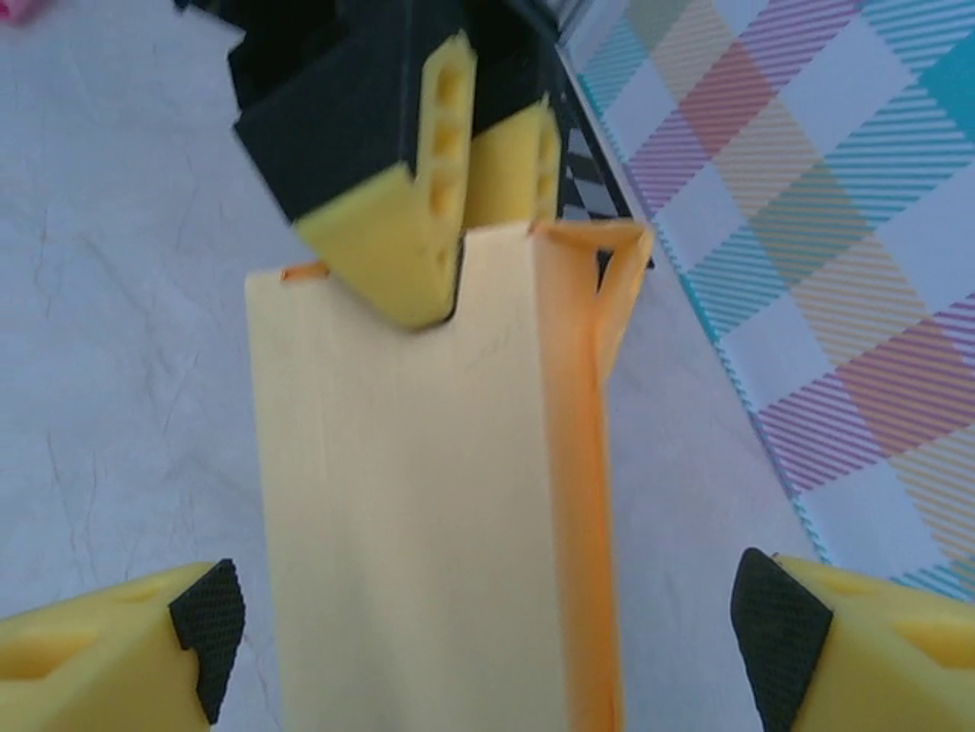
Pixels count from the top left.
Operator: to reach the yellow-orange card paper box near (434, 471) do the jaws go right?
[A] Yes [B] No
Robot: B
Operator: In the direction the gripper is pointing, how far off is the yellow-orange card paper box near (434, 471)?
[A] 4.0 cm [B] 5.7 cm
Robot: B
